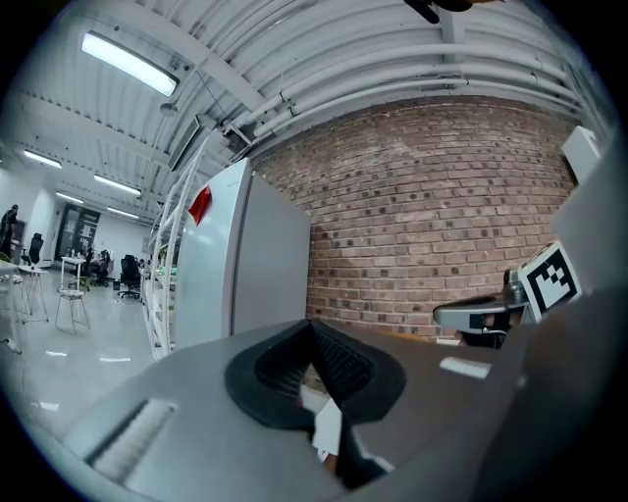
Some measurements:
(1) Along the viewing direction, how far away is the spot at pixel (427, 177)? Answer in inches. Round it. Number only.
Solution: 27
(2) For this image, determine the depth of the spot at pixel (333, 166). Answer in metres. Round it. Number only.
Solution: 1.03
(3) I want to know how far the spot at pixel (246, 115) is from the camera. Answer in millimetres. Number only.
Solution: 1114
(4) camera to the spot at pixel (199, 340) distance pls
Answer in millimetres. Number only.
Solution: 399
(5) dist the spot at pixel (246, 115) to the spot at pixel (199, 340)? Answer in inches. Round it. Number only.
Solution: 72
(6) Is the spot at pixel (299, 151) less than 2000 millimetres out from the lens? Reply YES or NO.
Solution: YES
